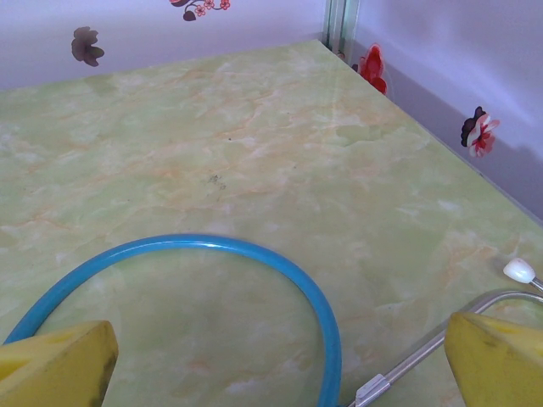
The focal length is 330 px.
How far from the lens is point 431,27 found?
33.5 cm

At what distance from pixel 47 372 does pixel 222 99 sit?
29.8 cm

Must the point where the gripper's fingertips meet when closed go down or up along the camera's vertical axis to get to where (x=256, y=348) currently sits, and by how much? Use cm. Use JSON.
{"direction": "down", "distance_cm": 3.5}

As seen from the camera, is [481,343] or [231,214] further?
[231,214]

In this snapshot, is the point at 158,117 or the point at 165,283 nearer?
the point at 165,283

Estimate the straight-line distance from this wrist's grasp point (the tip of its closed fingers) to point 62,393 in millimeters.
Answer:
53

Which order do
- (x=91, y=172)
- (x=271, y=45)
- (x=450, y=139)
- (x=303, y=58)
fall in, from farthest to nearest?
(x=271, y=45), (x=303, y=58), (x=450, y=139), (x=91, y=172)

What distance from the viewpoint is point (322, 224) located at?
0.218 meters

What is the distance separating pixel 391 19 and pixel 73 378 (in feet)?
1.451

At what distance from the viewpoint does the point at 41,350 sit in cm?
7.3

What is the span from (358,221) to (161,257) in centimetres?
12.7

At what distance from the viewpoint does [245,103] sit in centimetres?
32.5

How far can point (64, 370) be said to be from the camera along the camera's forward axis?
0.073 meters

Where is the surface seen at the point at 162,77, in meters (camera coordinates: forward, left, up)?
(0.366, 0.124, 0.141)

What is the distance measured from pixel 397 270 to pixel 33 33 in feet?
1.395

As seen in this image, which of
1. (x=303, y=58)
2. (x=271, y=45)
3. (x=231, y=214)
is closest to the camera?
(x=231, y=214)

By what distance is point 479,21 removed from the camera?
288 millimetres

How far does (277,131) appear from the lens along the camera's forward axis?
291mm

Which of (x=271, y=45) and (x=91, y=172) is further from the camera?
(x=271, y=45)

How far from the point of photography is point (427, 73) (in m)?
0.358

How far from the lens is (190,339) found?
166 millimetres

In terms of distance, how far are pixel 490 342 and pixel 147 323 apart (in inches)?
6.07

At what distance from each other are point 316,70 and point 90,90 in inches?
9.72

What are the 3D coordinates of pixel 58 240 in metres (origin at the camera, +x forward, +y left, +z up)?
(0.210, 0.138, -0.023)

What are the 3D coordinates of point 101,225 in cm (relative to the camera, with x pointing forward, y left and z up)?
(21.8, 11.5, -1.5)

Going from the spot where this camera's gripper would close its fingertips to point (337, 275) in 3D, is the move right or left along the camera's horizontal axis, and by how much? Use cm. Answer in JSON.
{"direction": "right", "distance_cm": 3.5}

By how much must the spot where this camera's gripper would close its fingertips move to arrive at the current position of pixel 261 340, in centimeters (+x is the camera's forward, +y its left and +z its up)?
(7.2, 0.8, -3.2)
